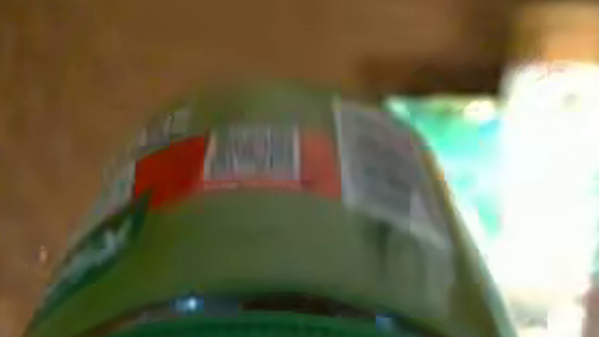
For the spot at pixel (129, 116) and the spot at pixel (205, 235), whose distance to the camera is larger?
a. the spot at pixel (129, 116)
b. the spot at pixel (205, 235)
a.
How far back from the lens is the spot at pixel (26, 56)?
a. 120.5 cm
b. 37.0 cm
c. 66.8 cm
b.
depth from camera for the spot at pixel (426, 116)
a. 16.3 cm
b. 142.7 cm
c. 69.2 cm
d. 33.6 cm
d.
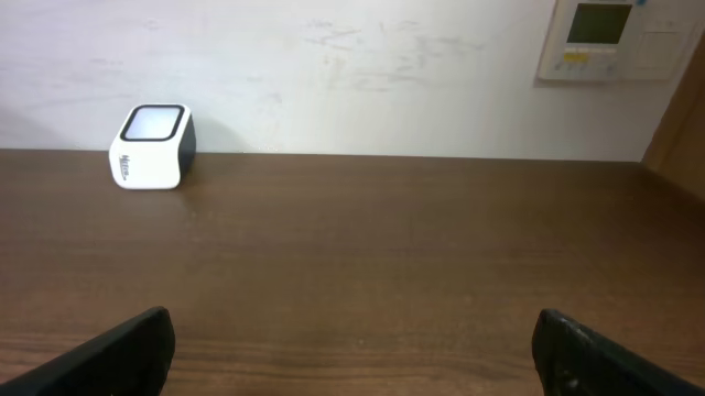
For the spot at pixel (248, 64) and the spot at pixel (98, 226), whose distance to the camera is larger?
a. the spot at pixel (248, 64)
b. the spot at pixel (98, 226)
a.
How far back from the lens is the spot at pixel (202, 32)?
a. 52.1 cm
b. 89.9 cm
a.
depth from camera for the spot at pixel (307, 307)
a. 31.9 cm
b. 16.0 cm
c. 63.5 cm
a.
